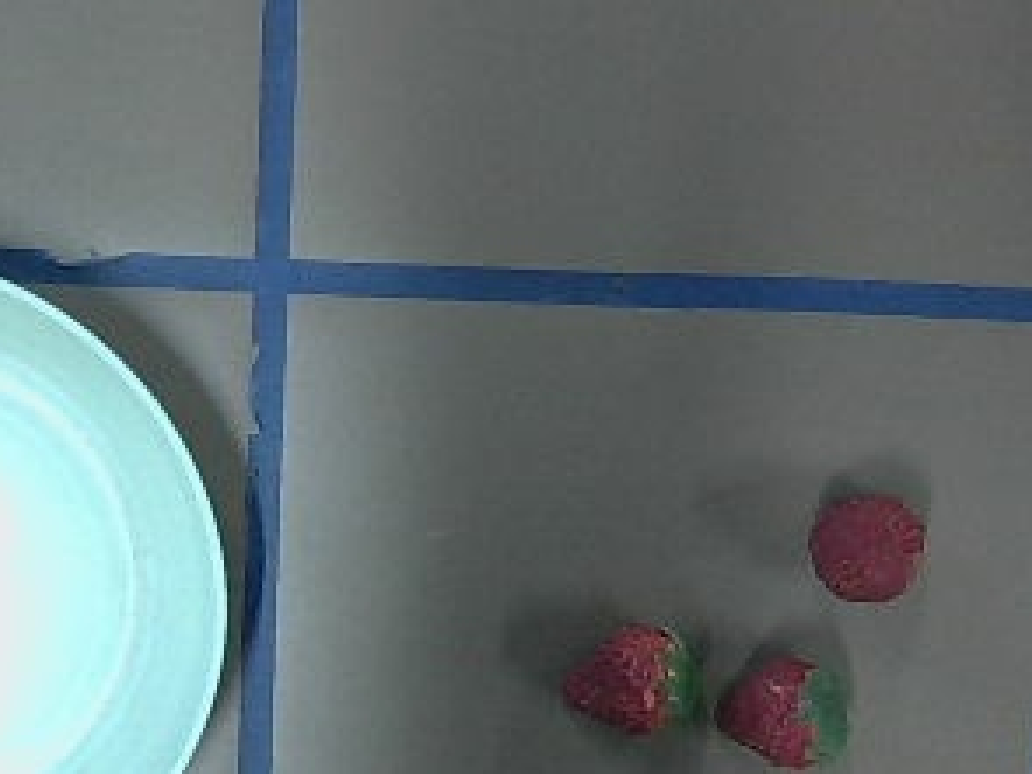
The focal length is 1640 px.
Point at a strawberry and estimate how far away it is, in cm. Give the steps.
Pixel: (631, 684)
Edges: (602, 720), (683, 648)
Span in pixels = √((683 − 602)² + (720 − 648)²) = 108 px
Physical span ≈ 3.0 cm
Depth = focal length × physical span / span in pixels = 1640 × 3.0 / 108 = 45.6 cm
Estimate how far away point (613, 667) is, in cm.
45.7
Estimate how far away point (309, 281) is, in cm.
46.1
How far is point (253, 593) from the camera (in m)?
0.474
